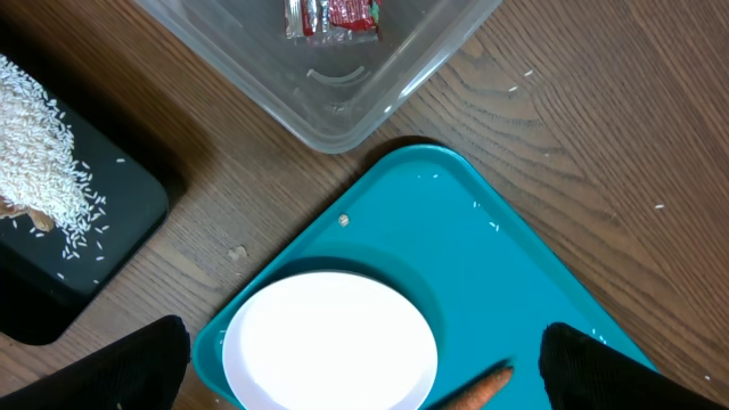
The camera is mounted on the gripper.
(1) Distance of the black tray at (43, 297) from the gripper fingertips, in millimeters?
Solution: 349
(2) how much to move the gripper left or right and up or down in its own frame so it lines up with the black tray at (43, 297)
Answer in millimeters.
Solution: left: 272, down: 134
